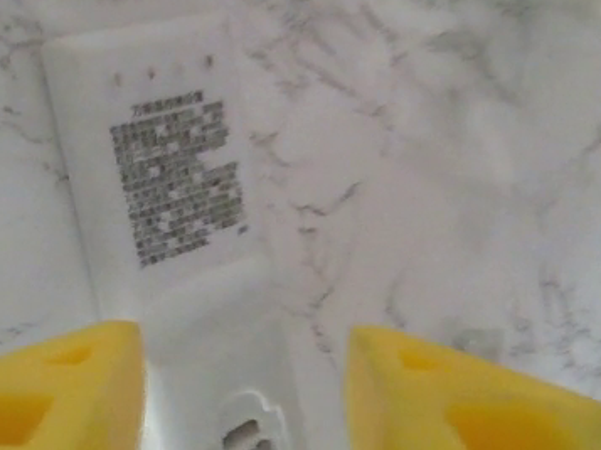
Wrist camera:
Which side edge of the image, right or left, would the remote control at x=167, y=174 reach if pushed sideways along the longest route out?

Right

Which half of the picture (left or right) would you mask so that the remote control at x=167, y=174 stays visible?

Right

